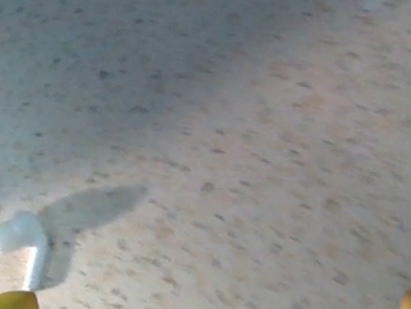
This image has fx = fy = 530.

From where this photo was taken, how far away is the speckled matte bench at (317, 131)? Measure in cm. 19.5 centimeters
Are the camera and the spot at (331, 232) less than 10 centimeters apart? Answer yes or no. No
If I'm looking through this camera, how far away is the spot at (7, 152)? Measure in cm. 24.5 centimeters
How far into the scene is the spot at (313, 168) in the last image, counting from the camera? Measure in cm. 19.2 centimeters
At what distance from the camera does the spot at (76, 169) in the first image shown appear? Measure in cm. 22.9 centimeters
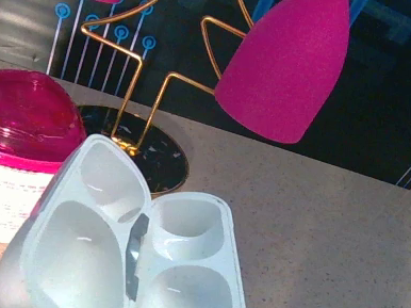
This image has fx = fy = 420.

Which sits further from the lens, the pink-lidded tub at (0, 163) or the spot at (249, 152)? The spot at (249, 152)
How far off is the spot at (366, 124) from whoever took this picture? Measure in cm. 67.1 centimeters
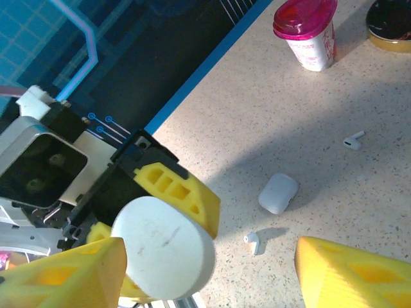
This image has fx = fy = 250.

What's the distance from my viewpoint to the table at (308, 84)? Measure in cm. 45.2 centimeters
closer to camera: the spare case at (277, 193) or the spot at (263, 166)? The spare case at (277, 193)
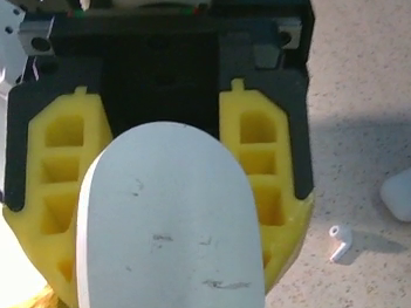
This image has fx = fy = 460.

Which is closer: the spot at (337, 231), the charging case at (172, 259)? The charging case at (172, 259)
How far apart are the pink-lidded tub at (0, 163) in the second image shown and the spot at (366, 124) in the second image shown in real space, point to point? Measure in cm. 57.1 centimeters
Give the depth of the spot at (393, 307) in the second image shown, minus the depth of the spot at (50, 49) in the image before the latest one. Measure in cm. -7.0 centimeters
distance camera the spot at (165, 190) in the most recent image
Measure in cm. 8.7 centimeters
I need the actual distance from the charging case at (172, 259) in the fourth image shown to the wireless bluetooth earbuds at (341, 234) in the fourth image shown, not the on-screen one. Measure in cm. 32.5 centimeters
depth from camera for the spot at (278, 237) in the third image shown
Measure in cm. 35.4 centimeters
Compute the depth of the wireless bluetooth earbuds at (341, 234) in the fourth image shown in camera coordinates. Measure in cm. 37.9 centimeters
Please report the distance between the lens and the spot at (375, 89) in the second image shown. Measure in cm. 63.8 centimeters
